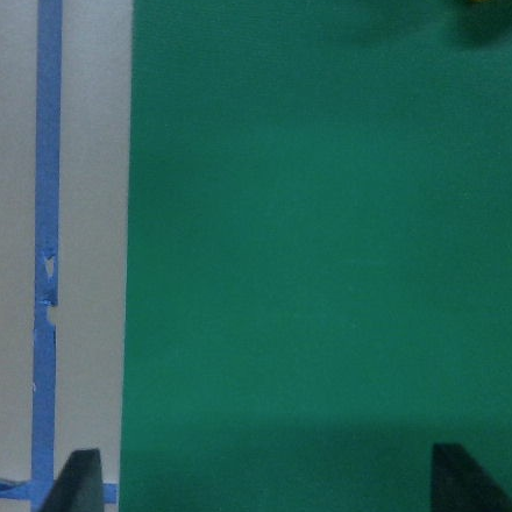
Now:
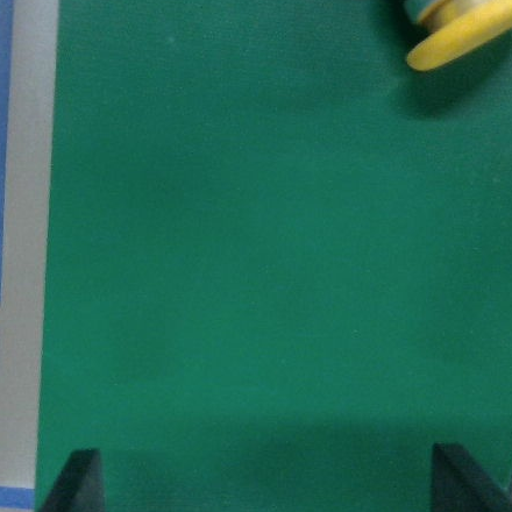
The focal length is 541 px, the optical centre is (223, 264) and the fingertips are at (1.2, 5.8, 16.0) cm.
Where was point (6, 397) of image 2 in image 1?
[66, 396]
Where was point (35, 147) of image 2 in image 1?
[88, 147]
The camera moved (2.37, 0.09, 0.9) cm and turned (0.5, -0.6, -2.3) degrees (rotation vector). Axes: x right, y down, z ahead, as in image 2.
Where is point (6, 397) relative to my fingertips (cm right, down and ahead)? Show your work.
Match in image 1: (66, 396)
Lens distortion: small
Without the rotation = (66, 396) rotated by (-0.5, 0.6, 2.3) degrees = (67, 394)
Shift in x = 67 − 6 = 61 px
Pixels from centre = 67 − 223 = -156 px
Depth = (focal length × move right − pixels from centre × move ahead) / shift = (541 × 2.37 − (-156) × 0.9) / 61 = (1282.17 − (-140.4)) / 61 = 1422.57 / 61 = 23.3 cm
Right of the camera = (x − centre x) × depth / focal length = (6 − 223) × 23.3 / 541 = -9.3 cm
Down from the camera = (y − centre y) × depth / focal length = (397 − 264) × 23.3 / 541 = 5.7 cm
Offset = (right, down, depth) − fingertips = (-9.3, 5.7, 23.3) − (1.2, 5.8, 16.0) = (-10.5, -0.1, 7.3) cm
Would closing now pinch that exact spot? no
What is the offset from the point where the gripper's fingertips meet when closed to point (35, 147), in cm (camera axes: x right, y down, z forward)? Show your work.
Match in image 1: (88, 147)
Lens distortion: small
Without the rotation = (88, 147) rotated by (-0.5, 0.6, 2.3) degrees = (99, 147)
Shift in x = 99 − 35 = 64 px
Pixels from centre = 99 − 223 = -124 px
Depth = (focal length × move right − pixels from centre × move ahead) / shift = (541 × 2.37 − (-124) × 0.9) / 64 = (1282.17 − (-111.6)) / 64 = 1393.77 / 64 = 21.8 cm
Right of the camera = (x − centre x) × depth / focal length = (35 − 223) × 21.8 / 541 = -7.6 cm
Down from the camera = (y − centre y) × depth / focal length = (147 − 264) × 21.8 / 541 = -4.7 cm
Offset = (right, down, depth) − fingertips = (-7.6, -4.7, 21.8) − (1.2, 5.8, 16.0) = (-8.8, -10.5, 5.8) cm
Would closing now pinch that exact spot? no
